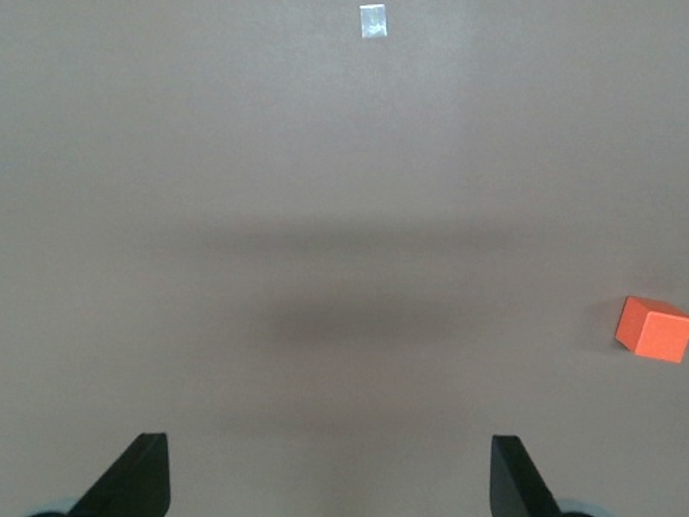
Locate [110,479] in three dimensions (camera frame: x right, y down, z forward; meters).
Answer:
(-0.053, 0.050, 0.127)

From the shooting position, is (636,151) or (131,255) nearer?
(636,151)

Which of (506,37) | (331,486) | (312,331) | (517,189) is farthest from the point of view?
(331,486)

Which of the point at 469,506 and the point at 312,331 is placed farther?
the point at 469,506

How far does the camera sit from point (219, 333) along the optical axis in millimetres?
606

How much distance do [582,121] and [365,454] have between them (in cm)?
43.5

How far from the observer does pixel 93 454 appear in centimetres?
65.1

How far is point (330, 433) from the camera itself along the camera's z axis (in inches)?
24.91

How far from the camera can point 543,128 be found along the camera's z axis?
53.5 cm

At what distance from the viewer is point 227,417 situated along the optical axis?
632 millimetres

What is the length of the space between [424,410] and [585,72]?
1.302 feet

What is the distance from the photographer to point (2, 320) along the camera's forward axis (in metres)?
0.612

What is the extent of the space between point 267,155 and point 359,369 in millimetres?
253

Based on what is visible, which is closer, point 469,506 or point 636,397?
point 636,397

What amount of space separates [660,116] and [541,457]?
397 mm

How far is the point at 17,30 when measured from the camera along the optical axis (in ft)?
1.743

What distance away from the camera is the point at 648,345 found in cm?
54.0

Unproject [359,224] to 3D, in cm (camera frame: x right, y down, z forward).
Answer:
(1.6, -3.5, 56.8)

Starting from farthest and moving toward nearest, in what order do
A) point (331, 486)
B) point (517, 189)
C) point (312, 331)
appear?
point (331, 486) → point (312, 331) → point (517, 189)

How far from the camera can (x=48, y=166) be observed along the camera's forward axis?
0.565 metres

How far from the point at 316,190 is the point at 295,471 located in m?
0.331

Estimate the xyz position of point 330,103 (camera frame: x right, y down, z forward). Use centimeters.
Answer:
(-1.4, -15.4, 53.7)

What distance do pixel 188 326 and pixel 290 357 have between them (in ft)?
0.384
